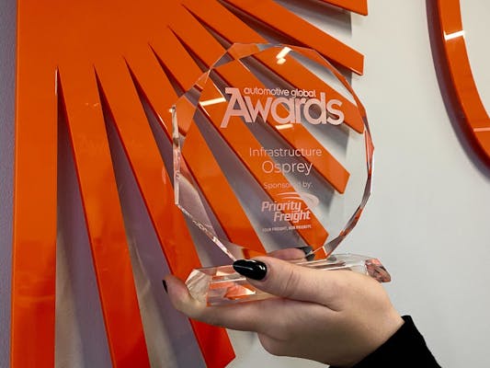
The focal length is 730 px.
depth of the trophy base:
509 millimeters
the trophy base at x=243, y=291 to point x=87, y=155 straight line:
166 millimeters
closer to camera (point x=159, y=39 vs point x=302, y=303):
point x=302, y=303
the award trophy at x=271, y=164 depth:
538 millimeters
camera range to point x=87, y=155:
569 millimeters
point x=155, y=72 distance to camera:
600 millimeters
